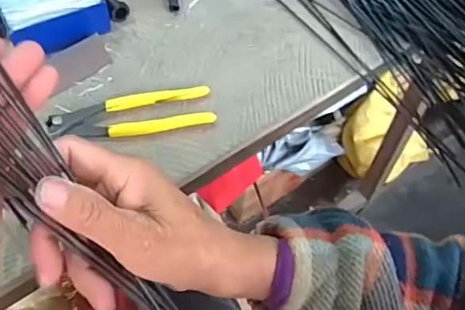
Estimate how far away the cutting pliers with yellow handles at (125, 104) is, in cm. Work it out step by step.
Endpoints: (47, 117), (208, 95)
Physical span ≈ 16.1 cm
Span in pixels = √((208 − 47)² + (117 − 95)²) = 162 px
Focal length ≈ 490 px
Distance from the camera = focal length × physical span / span in pixels = 490 × 16.1 / 162 = 48.7 cm
